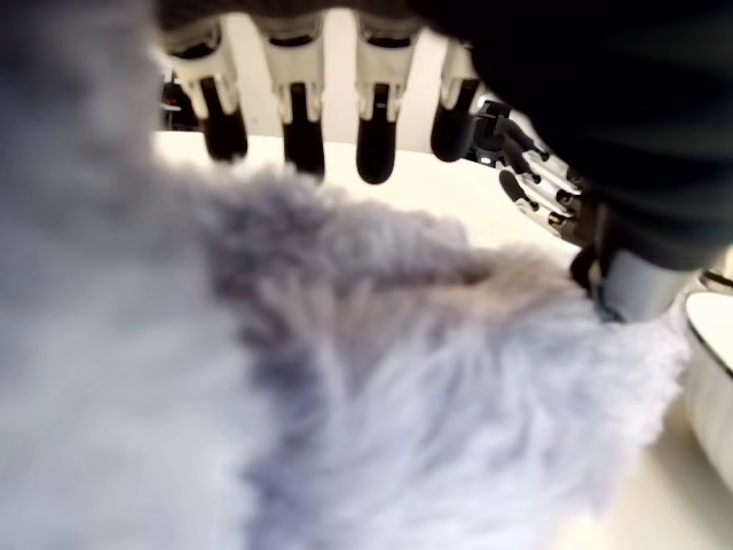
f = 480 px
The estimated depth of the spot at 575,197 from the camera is 27.5 cm.
